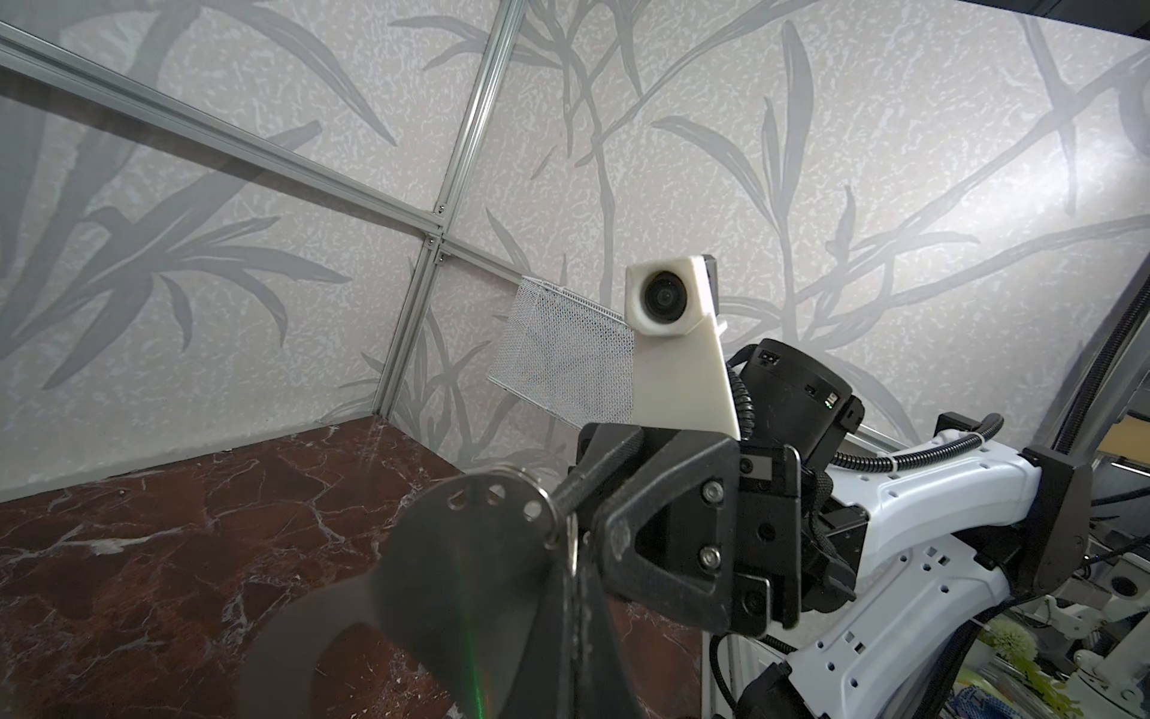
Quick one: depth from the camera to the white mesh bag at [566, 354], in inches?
28.9
